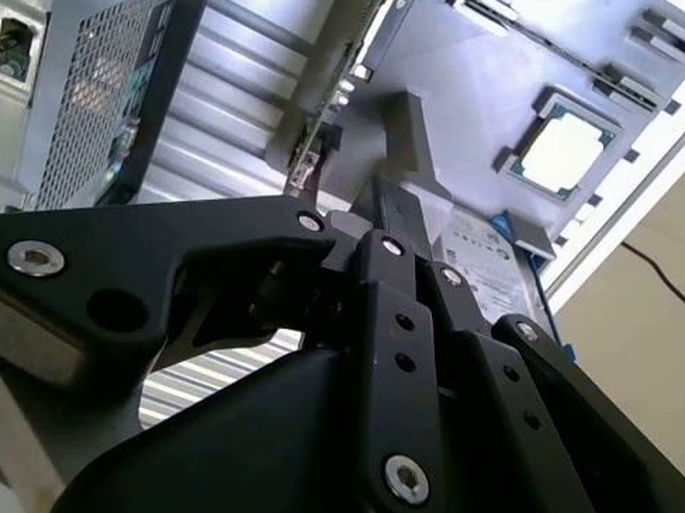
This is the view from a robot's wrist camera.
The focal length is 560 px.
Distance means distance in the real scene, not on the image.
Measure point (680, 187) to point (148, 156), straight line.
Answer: roughly 126.9 cm
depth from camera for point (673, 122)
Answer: roughly 35.4 cm
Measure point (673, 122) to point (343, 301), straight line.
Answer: roughly 34.4 cm
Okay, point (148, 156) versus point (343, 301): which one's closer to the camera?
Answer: point (343, 301)
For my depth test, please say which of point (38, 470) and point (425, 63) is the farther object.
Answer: point (425, 63)
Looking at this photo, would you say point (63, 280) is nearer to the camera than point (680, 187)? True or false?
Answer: true
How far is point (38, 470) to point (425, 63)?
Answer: roughly 31.8 cm
